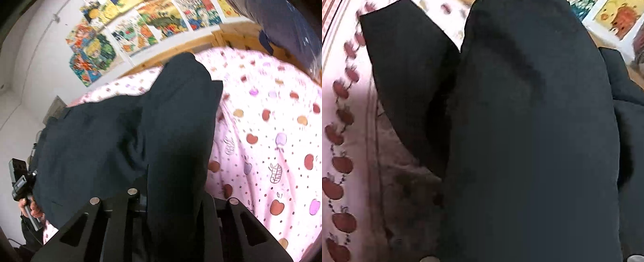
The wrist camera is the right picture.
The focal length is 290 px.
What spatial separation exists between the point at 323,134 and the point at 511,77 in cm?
16.8

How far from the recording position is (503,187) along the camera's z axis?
0.09 meters

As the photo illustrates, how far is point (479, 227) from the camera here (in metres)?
0.08

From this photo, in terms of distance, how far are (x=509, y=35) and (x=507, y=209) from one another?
2.86 inches

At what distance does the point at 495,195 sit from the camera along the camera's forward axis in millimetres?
88

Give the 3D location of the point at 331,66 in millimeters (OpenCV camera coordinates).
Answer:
(-145, -59, 244)

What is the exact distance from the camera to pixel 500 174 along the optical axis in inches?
3.61

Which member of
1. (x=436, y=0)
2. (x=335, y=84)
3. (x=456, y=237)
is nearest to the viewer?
(x=456, y=237)

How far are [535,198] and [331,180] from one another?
16.6 cm

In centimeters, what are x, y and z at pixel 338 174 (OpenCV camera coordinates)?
(-10.9, 3.1, 19.6)

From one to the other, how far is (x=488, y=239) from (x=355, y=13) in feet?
1.01

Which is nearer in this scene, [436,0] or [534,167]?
[534,167]

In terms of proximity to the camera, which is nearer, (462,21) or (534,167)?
(534,167)

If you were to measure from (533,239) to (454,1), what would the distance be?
45.3 centimetres

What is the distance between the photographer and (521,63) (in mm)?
113

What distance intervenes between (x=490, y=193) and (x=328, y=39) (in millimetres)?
252

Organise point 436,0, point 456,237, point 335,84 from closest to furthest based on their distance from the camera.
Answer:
point 456,237, point 335,84, point 436,0

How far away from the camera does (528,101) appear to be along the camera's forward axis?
4.12 inches

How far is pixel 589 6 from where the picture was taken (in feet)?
3.74

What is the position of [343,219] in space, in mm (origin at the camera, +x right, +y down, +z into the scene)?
(-100, 60, 179)

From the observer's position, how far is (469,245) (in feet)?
0.27

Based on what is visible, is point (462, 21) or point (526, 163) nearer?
point (526, 163)

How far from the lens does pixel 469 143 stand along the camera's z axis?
4.06 inches
